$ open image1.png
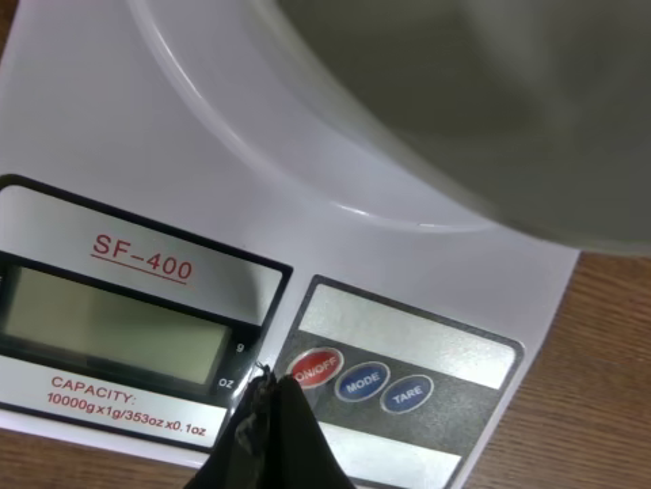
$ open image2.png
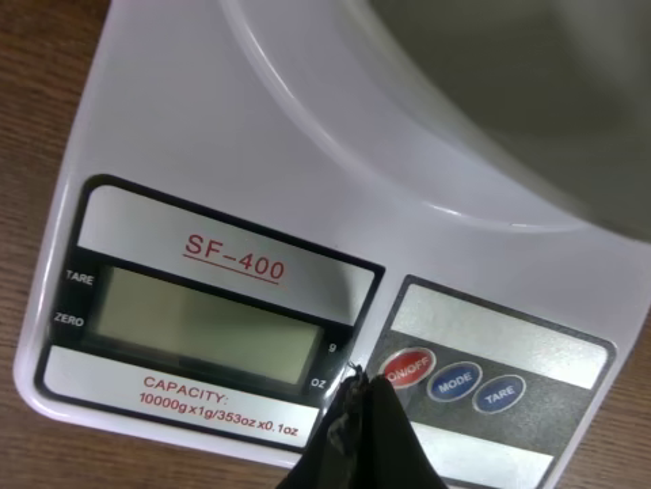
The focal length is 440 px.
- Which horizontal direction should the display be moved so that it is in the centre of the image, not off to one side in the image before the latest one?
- right
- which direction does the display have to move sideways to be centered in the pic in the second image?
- right
